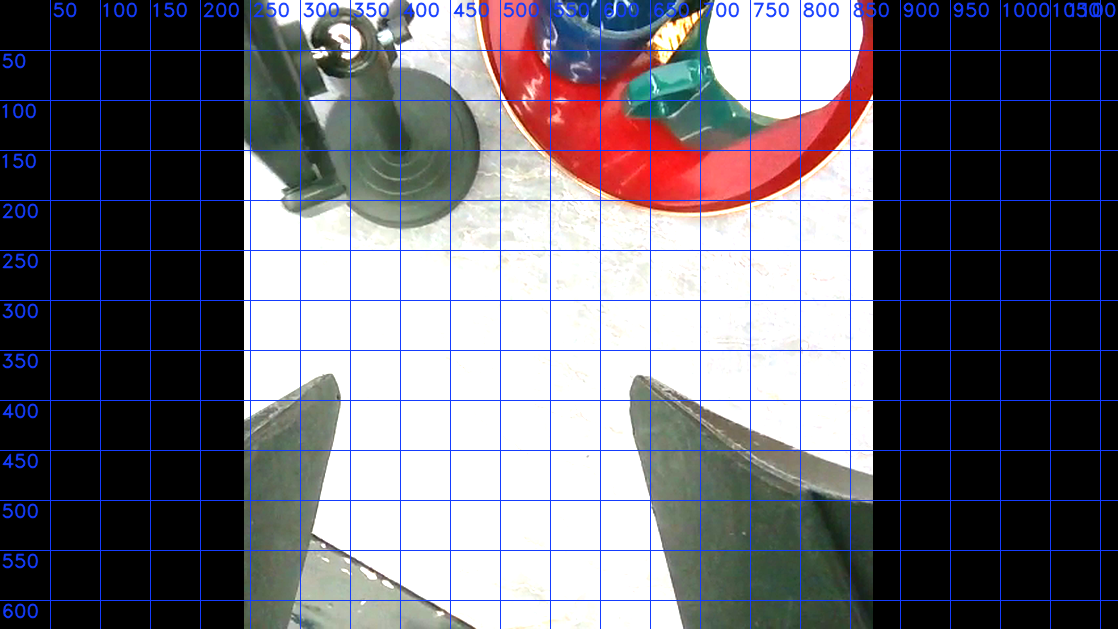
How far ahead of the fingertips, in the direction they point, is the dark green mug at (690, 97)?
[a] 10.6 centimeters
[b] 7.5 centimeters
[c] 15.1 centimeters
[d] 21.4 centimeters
d
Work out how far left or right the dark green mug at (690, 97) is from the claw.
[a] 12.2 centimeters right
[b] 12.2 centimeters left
a
